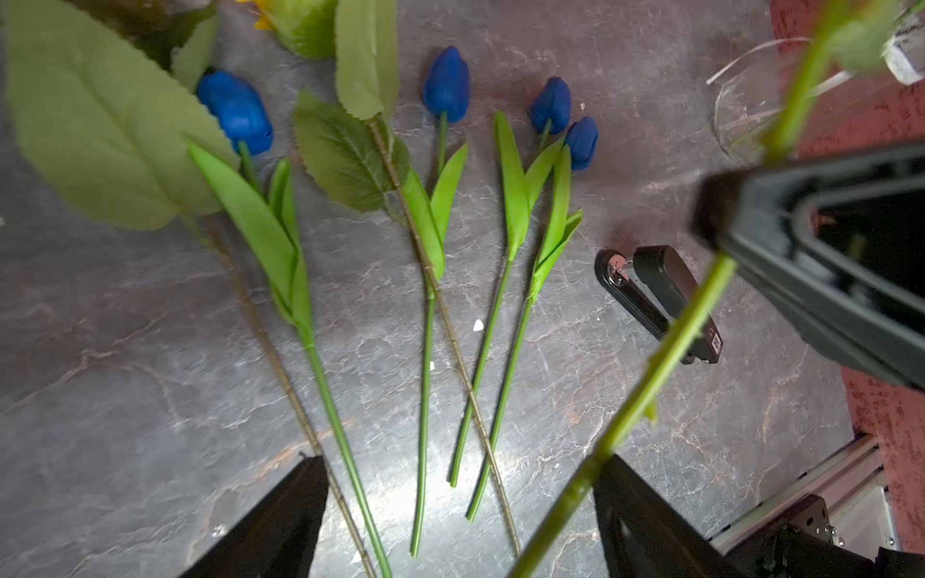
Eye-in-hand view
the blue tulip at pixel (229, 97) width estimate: 1.1 in
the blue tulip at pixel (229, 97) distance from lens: 7.0 in
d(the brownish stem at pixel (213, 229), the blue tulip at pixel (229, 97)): 2.8 in
